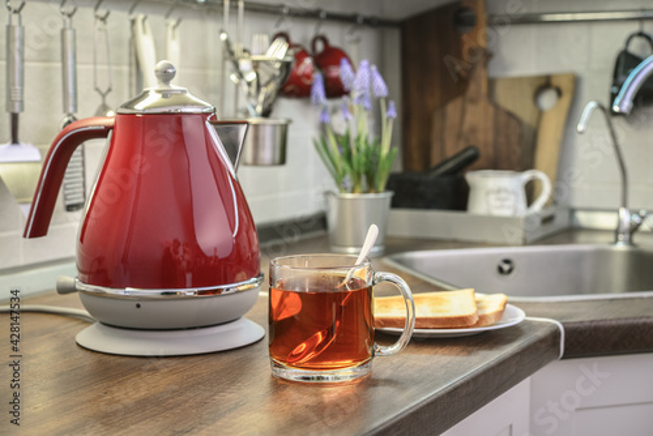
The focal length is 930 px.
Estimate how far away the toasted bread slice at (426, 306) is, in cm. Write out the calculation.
Opposite edges: (373, 315), (476, 306)
Real size ~ 11.5 cm
Size in the image = sqrt((476 - 373)**2 + (315 - 306)**2) = 103 px
Depth = focal length * real size / size in the image = 930 * 11.5 / 103 = 103.8 cm
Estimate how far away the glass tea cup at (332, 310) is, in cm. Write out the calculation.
Opposite edges: (268, 317), (415, 317)
Real size ~ 13.6 cm
Size in the image = 415 - 268 = 147 px
Depth = focal length * real size / size in the image = 930 * 13.6 / 147 = 86.0 cm
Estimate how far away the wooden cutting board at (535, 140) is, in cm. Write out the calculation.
Opposite edges: (554, 74), (554, 190)
Real size ~ 25.7 cm
Size in the image = 190 - 74 = 116 px
Depth = focal length * real size / size in the image = 930 * 25.7 / 116 = 206.0 cm
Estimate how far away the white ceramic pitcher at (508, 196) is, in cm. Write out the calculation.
Opposite edges: (469, 191), (552, 191)
Real size ~ 16.9 cm
Size in the image = 552 - 469 = 83 px
Depth = focal length * real size / size in the image = 930 * 16.9 / 83 = 189.4 cm
